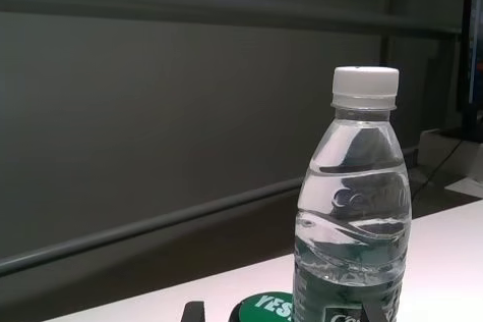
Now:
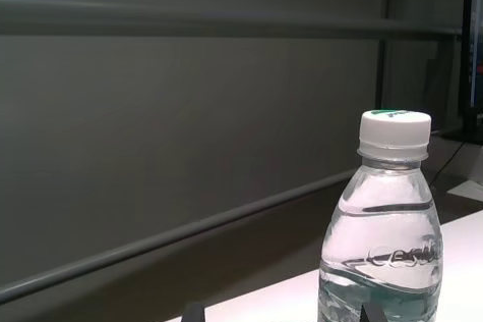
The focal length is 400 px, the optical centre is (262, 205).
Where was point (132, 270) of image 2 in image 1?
[131, 255]
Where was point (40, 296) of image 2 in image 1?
[40, 275]
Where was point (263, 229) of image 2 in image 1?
[262, 221]
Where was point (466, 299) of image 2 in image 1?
[451, 278]
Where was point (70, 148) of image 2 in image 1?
[74, 131]
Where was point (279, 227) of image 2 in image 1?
[277, 220]
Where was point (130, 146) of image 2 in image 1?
[132, 132]
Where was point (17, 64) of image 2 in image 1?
[25, 47]
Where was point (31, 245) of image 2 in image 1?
[33, 224]
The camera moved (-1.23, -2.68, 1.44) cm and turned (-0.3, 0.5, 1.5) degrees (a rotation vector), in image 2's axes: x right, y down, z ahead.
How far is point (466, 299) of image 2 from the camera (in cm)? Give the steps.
In image 1: (451, 278)
Lens distortion: small
Without the rotation = (451, 278) rotated by (0.3, -0.5, -1.5) degrees = (448, 271)
Shift in y = 271 - 299 = -28 px
Pixels from centre = 271 - 205 = 66 px
Depth = (focal length × move down - pixels from centre × move ahead) / shift = (400 × (-2.68) - 66 × 1.44) / (-28) = (-1072 - 95.04) / (-28) = -1167.04 / (-28) = 41.7 cm
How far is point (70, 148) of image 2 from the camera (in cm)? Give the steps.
In image 1: (74, 131)
Lens distortion: small
Without the rotation = (74, 131) rotated by (0.3, -0.5, -1.5) degrees = (68, 134)
Shift in y = 134 - 148 = -14 px
Pixels from centre = 134 - 205 = -71 px
Depth = (focal length × move down - pixels from centre × move ahead) / shift = (400 × (-2.68) - (-71) × 1.44) / (-14) = (-1072 - (-102.24)) / (-14) = -969.76 / (-14) = 69.3 cm
